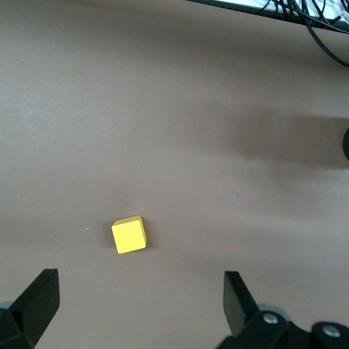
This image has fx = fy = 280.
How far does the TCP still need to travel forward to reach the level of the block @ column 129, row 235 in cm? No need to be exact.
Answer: 31
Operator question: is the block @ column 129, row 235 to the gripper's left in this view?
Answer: Yep
